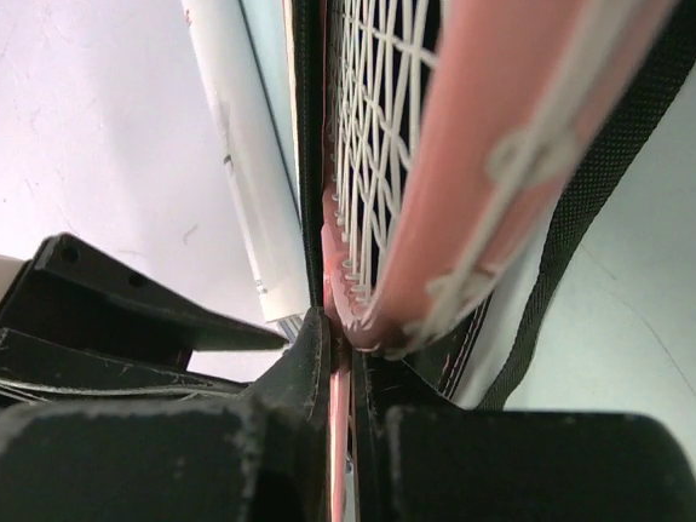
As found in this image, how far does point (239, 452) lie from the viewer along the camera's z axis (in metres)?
0.032

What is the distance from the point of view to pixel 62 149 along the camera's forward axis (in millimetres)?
672

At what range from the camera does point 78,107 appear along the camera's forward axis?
0.664 meters

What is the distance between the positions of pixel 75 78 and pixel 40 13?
0.272 feet

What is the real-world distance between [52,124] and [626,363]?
0.748m

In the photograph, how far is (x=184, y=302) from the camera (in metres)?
0.236

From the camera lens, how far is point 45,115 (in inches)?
25.69

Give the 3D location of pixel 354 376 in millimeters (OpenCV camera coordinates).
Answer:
(1, 22, 92)

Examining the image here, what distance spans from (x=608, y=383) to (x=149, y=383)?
189 mm

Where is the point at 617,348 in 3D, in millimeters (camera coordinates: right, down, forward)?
(93, 30, 162)

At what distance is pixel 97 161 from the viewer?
2.276 ft

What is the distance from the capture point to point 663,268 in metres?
0.140

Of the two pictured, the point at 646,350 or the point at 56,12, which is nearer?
the point at 646,350

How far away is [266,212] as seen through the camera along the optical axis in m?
0.512

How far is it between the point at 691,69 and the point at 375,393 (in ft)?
0.382

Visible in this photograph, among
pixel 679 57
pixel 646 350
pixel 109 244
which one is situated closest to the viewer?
pixel 679 57

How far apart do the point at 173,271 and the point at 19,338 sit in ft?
1.983

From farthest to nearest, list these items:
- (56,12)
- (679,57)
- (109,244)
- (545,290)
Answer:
(109,244)
(56,12)
(545,290)
(679,57)

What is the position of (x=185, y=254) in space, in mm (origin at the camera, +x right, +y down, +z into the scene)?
(-269, -10, 785)

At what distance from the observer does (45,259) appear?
0.217 metres

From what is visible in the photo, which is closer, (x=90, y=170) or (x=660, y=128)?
(x=660, y=128)

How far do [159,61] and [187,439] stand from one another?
0.765m

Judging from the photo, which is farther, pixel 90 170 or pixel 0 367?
pixel 90 170
